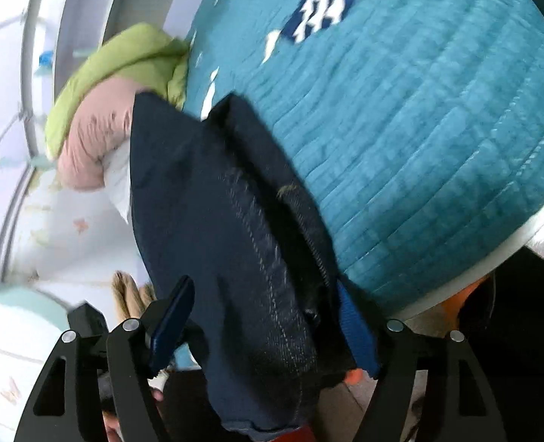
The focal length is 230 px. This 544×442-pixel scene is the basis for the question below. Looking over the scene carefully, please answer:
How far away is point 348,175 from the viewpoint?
0.408 feet

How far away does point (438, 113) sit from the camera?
7.7cm

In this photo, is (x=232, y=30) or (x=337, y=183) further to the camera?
(x=232, y=30)

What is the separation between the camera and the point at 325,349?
4.34 inches

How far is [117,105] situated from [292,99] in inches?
24.13

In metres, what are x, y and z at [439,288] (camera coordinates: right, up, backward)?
(0.073, -0.029, -0.079)

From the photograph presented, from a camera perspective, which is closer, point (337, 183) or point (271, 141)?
point (337, 183)

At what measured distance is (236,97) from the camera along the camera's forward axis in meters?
0.234

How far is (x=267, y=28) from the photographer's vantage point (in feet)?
0.654

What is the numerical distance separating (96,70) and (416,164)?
88.0cm

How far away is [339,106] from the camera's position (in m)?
0.128

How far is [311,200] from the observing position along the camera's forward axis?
5.75 inches

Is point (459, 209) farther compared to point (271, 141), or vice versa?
point (271, 141)

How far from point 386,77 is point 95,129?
75.8 centimetres

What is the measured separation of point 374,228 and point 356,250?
16mm

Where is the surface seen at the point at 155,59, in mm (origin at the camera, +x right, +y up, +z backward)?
(-372, 527, -552)

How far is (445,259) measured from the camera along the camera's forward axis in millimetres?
78

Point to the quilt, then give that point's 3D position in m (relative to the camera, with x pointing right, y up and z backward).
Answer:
(430, 144), at (0.072, 0.034, -0.083)

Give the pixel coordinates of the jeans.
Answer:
[222, 238]
